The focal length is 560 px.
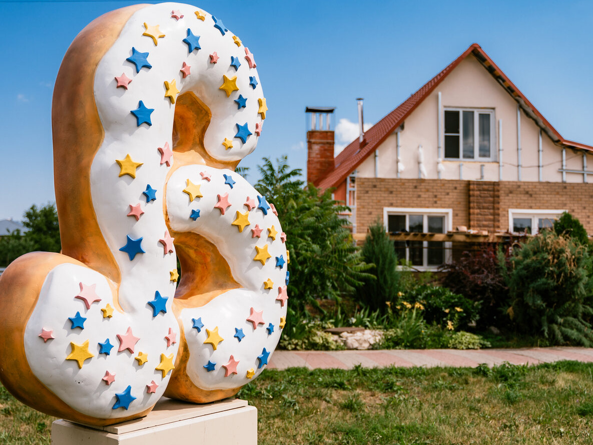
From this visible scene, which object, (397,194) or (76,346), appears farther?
(397,194)

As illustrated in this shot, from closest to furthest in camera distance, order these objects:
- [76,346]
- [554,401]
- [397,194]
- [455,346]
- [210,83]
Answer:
[76,346] < [210,83] < [554,401] < [455,346] < [397,194]

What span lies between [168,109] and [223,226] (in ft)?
1.82

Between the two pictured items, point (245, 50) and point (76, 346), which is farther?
point (245, 50)

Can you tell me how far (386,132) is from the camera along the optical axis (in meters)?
13.9

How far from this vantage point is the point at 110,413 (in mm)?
2014

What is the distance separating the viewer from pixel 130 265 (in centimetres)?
210

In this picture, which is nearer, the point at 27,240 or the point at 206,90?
the point at 206,90

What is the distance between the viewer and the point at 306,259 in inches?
336

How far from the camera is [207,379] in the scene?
2.38 meters

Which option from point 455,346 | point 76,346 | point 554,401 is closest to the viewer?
point 76,346

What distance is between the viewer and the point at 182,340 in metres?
2.29

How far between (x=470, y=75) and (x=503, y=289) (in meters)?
6.13

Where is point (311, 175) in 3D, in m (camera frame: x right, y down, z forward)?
(0.42, -1.38, 16.92)

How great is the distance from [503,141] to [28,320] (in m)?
13.9

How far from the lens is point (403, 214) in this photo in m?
13.9

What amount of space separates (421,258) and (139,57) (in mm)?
12225

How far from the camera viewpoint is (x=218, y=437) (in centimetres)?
240

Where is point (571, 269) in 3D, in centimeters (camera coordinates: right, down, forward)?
(433, 74, 916)

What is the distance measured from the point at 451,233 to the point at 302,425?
9.10 meters

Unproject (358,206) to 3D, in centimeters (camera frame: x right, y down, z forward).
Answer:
(146, -36, 1354)

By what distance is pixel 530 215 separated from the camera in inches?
558

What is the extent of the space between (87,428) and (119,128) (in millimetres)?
1164
